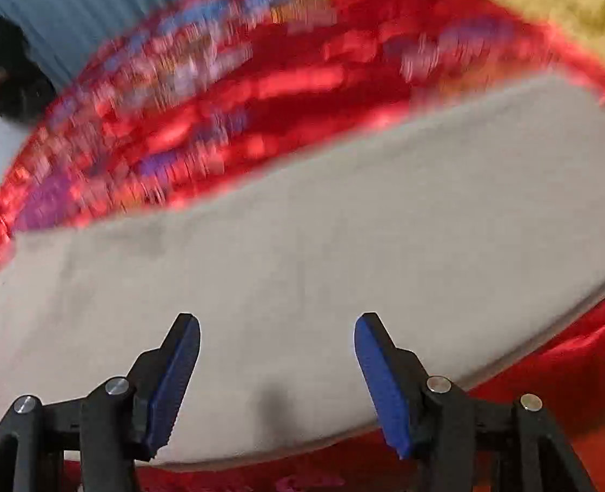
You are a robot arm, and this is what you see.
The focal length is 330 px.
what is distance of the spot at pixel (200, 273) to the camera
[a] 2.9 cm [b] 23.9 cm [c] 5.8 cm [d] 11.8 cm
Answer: b
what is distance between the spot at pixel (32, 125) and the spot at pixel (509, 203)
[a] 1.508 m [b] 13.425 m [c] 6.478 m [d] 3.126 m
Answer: d
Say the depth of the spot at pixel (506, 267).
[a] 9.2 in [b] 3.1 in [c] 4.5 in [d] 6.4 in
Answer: d
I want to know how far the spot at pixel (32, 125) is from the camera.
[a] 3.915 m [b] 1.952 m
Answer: b
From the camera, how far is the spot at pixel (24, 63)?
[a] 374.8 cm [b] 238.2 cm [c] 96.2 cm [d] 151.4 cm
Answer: d
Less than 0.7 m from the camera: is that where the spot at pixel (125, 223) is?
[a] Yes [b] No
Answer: a
